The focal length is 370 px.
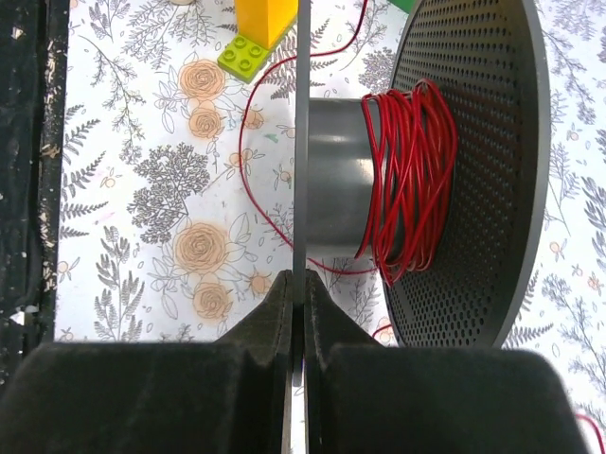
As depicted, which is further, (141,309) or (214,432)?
(141,309)

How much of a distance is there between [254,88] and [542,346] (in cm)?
31.7

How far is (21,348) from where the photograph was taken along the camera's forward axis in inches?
10.61

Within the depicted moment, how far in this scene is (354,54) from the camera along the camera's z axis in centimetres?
33.4

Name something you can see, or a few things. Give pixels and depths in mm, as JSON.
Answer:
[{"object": "cloth", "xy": [248, 181], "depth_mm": 303}, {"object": "red coil", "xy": [412, 181], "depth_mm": 152}]

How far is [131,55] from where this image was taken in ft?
1.048

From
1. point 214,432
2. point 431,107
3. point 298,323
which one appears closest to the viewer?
point 214,432

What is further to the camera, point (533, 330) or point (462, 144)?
point (533, 330)

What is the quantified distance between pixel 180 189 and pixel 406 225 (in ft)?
0.664

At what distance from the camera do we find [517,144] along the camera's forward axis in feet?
0.361

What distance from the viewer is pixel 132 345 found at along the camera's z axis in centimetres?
3.4

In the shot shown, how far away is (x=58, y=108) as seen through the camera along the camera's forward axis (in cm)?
32.2

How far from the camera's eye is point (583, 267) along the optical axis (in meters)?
0.306

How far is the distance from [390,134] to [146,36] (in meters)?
0.278

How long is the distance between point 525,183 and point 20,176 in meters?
0.350

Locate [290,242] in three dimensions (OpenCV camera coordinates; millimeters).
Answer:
(-11, 9, 301)

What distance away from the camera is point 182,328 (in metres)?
0.276

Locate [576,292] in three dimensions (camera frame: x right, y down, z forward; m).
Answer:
(0.224, 0.050, 0.302)
